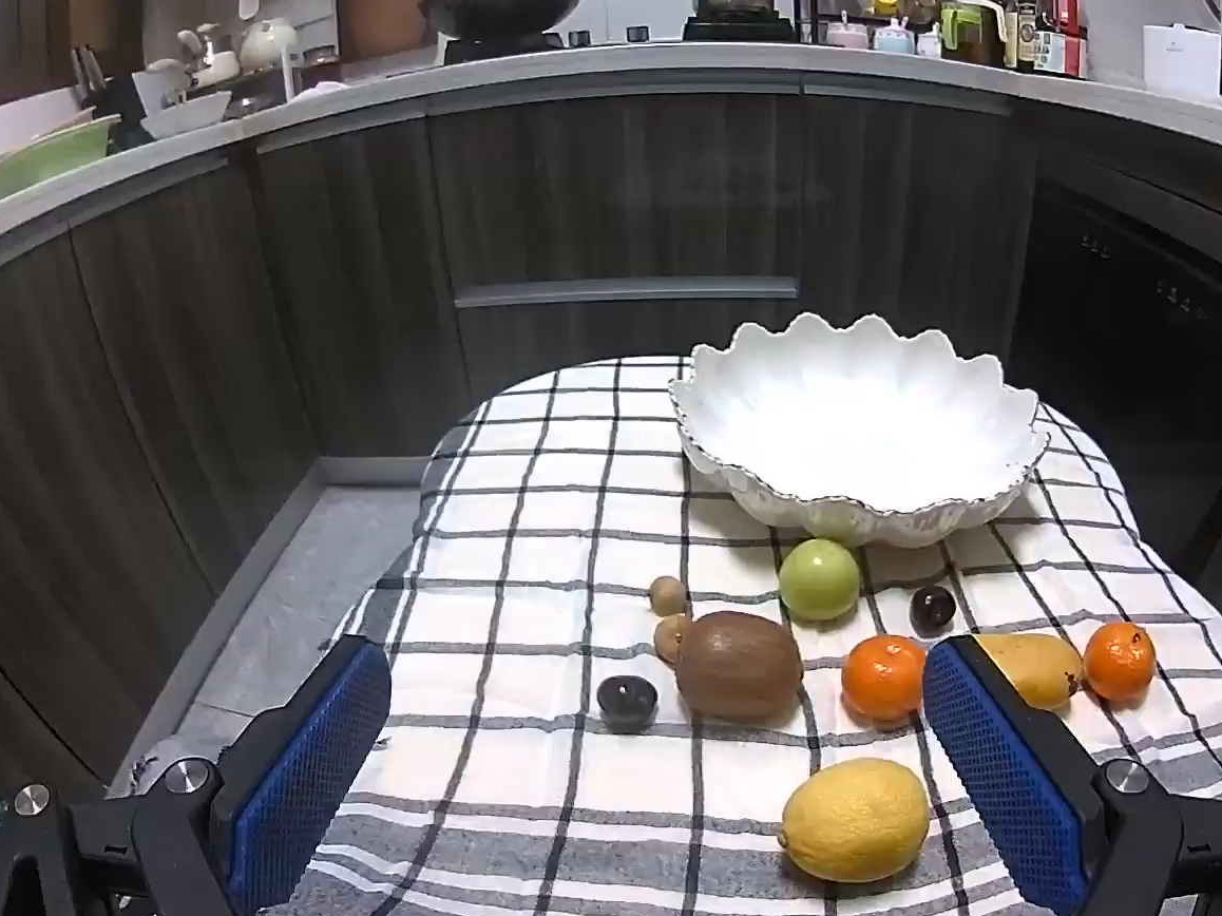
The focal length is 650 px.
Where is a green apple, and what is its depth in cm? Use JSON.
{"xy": [819, 574], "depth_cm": 35.4}
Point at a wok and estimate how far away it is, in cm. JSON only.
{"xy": [508, 7], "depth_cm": 94.4}
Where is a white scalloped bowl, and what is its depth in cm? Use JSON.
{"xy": [854, 436], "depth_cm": 53.1}
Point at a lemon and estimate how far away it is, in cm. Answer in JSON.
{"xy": [854, 821], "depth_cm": 21.2}
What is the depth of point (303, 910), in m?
0.21
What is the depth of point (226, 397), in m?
0.94
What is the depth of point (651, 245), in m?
1.01
